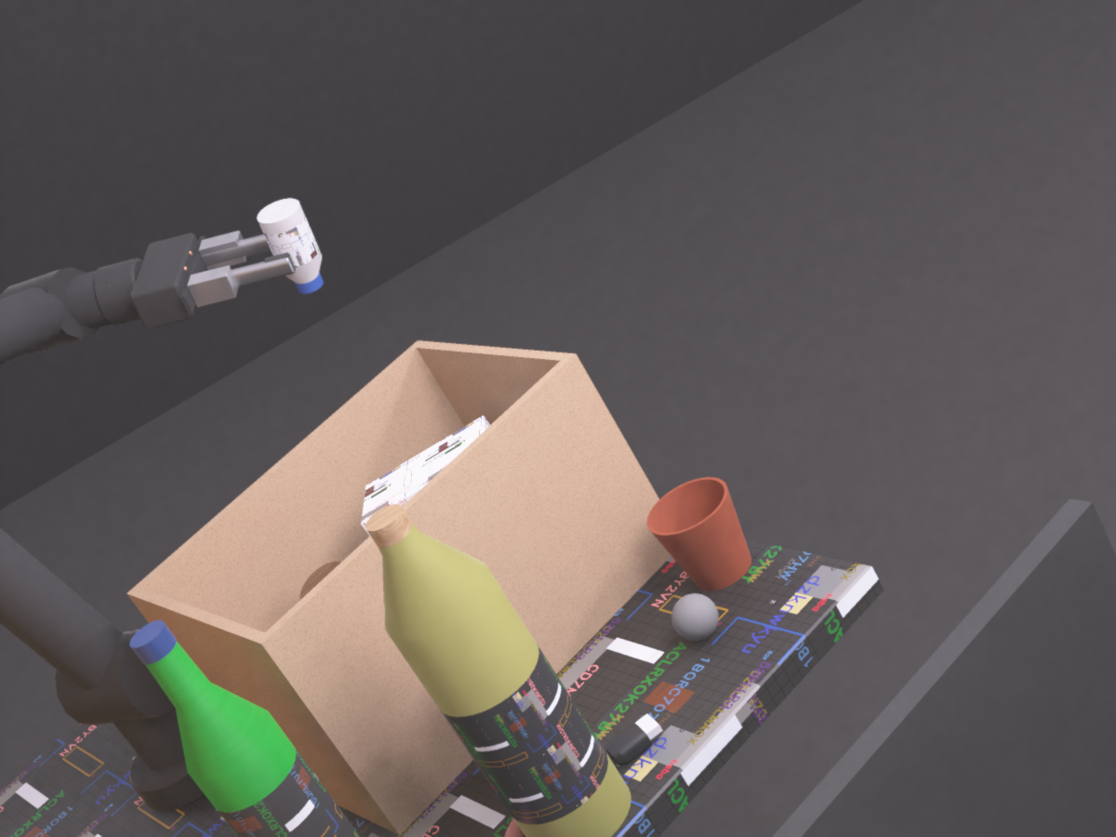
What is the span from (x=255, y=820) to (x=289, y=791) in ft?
0.11

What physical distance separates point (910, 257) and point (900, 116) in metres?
0.66

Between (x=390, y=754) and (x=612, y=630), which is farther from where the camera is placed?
(x=612, y=630)

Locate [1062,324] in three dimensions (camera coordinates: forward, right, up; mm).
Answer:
(2951, 800, 150)

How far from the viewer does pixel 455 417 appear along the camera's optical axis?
186.2cm

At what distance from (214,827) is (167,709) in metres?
0.12

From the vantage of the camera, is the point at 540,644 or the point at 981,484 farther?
the point at 981,484

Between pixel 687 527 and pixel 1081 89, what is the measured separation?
89.79 inches

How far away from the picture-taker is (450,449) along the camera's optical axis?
1674 millimetres

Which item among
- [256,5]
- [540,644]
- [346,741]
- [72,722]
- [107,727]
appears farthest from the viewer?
[256,5]

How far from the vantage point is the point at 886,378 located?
307.6 centimetres

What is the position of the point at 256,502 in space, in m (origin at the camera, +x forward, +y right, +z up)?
(1.737, -0.282, -0.079)

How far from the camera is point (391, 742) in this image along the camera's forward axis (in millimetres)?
1551

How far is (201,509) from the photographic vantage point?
158.82 inches

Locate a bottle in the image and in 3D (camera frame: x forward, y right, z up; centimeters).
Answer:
(239, 751), at (140.5, -24.1, -25.2)

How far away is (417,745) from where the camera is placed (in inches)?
61.65

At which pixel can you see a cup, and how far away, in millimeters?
[702,533], 1594 millimeters

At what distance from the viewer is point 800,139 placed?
161.79 inches

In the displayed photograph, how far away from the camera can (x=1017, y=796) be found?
128.3cm
